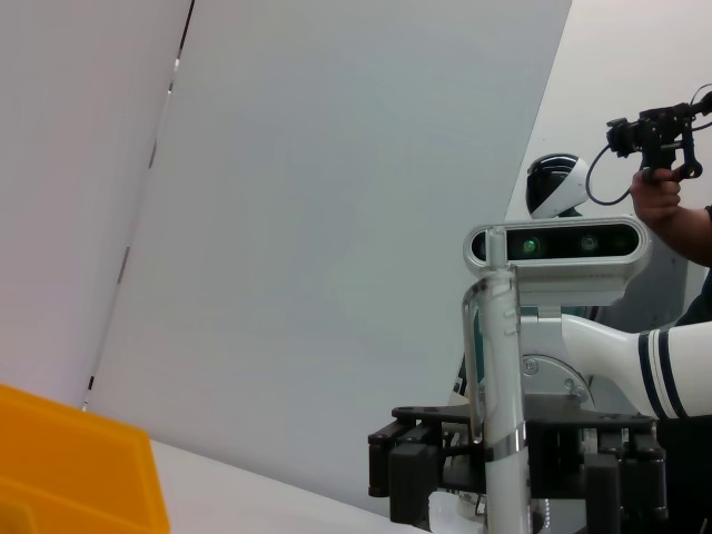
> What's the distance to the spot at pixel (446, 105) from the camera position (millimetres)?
Roughly 723 millimetres from the viewpoint.
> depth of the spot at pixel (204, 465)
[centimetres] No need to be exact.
Approximately 73 centimetres.
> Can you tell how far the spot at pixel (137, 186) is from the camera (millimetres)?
That's 747 millimetres.
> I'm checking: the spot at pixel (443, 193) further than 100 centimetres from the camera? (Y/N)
N.
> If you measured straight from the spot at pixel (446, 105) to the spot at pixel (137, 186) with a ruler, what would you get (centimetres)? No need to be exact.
Close to 35 centimetres.
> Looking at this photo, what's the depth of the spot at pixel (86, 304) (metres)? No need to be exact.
It's roughly 0.72 metres from the lens.
